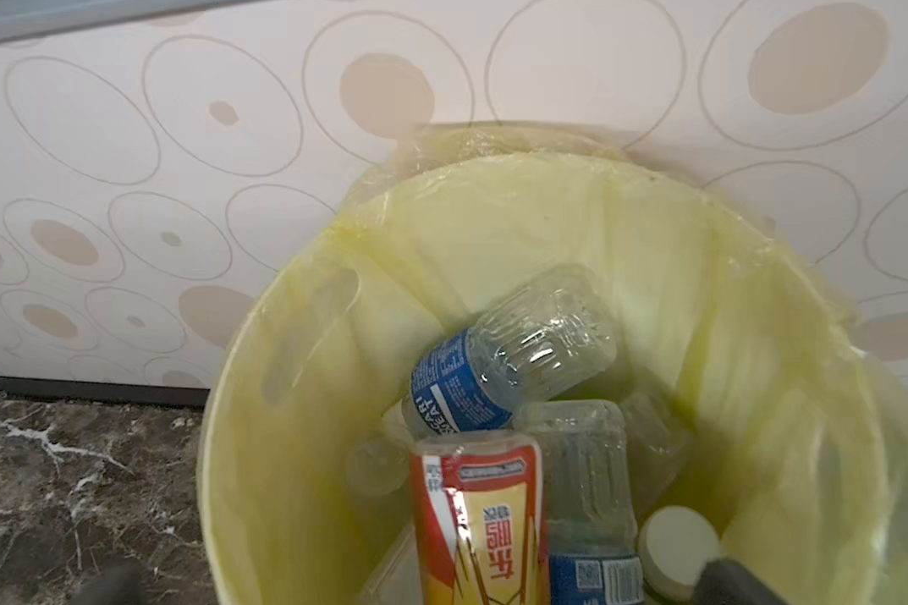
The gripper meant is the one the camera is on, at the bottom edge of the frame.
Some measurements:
Query: In this wrist-cam shot, is the bin @ (226, 497) on the left or the right side of the fingers?
Result: Left
Query: how far till the fingertips are even with the bin @ (226, 497)
(Unit: cm) No need to be exact.
Result: 11 cm
